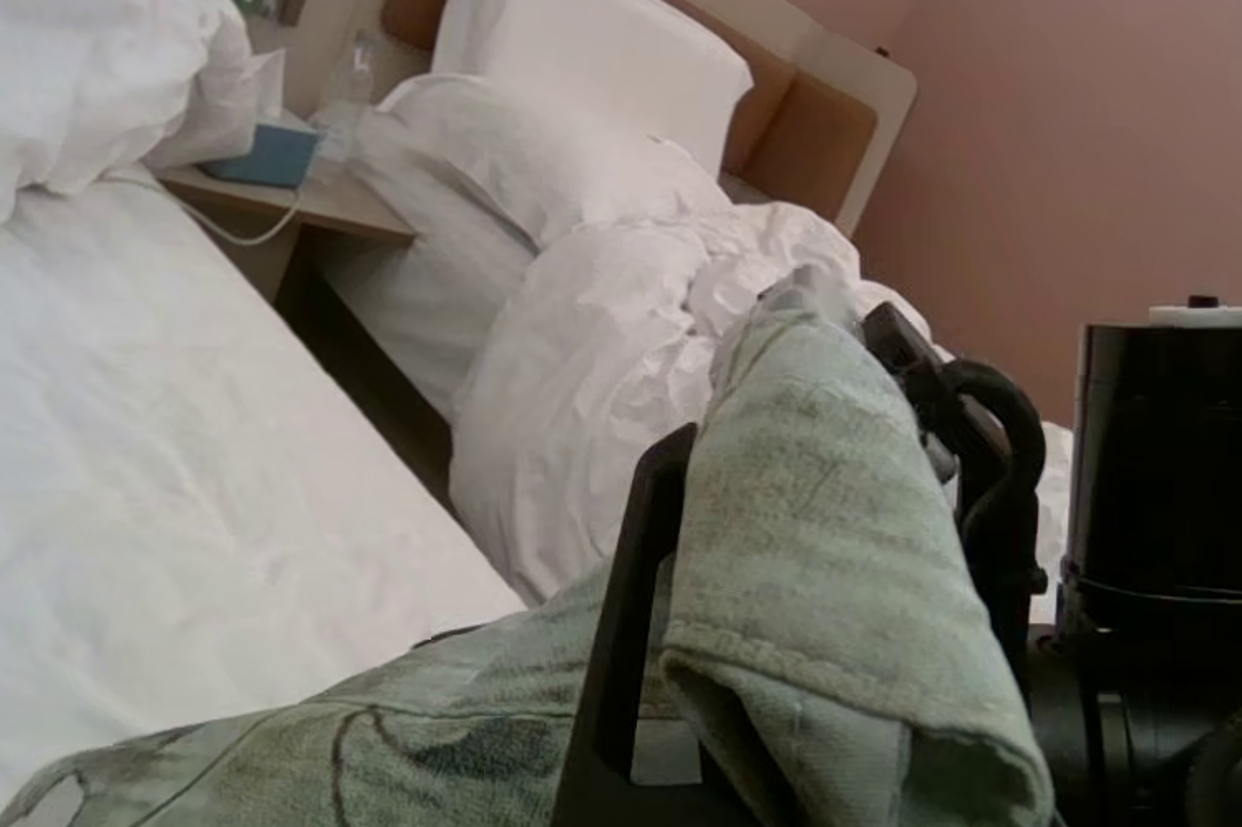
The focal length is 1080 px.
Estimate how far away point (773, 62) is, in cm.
243.3
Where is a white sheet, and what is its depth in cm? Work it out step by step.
Pixel: (425, 292)
Endpoints: (358, 321), (473, 196)
Apparent size = sqrt((473 - 358)^2 + (321 - 196)^2) = 170 px
True size: about 27.0 cm
Depth = focal length * true size / apparent size = 1080 * 27.0 / 170 = 171.5 cm
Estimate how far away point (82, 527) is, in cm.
60.8
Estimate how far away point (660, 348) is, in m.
1.294
